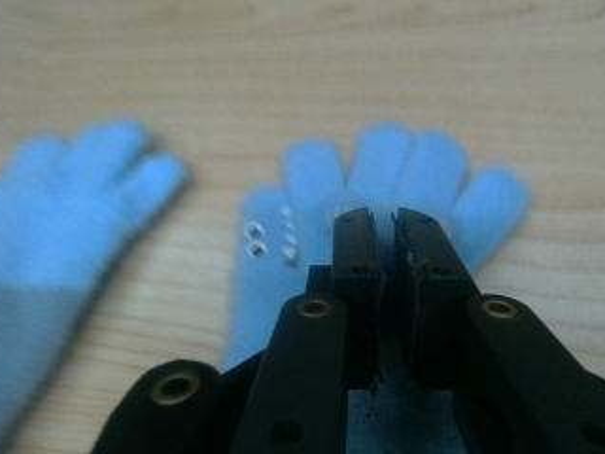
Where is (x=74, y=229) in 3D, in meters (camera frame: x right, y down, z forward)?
(-0.070, 0.001, 0.134)

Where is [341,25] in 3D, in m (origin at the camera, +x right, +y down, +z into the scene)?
(0.018, -0.095, 0.192)

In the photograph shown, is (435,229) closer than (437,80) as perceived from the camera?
Yes

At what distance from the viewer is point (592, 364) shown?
98 millimetres

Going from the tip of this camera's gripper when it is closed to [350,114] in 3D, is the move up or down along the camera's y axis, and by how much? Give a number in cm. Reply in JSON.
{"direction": "up", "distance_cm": 5.1}

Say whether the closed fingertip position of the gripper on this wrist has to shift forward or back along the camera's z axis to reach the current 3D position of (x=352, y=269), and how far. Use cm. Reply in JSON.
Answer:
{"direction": "back", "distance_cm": 3.1}

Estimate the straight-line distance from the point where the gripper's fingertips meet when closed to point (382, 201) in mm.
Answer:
22

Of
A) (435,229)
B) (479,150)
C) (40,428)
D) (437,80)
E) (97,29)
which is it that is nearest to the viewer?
(435,229)

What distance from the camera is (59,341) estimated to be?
0.393ft

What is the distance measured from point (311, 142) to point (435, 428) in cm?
10.5

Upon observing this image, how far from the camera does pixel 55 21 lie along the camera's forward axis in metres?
0.23

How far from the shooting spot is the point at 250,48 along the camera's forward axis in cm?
19.3

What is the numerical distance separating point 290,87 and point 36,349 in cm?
12.6

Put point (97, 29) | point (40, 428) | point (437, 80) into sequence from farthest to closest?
1. point (97, 29)
2. point (437, 80)
3. point (40, 428)

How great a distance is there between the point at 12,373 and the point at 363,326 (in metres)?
0.10

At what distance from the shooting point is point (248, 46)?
0.634ft

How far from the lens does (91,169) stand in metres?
0.15

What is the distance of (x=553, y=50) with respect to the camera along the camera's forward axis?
163mm

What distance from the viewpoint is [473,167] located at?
129 millimetres

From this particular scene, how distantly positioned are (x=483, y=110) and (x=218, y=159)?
0.336 ft

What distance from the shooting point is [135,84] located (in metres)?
0.19

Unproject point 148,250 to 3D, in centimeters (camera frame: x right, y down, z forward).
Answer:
(-5.1, 0.8, 14.2)

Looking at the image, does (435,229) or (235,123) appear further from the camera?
(235,123)

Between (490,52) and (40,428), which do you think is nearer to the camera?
(40,428)

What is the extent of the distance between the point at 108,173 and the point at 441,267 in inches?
4.66

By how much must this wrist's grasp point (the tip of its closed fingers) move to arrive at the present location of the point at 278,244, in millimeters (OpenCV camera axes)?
(-26, -1, 8)

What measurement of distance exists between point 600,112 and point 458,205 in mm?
78
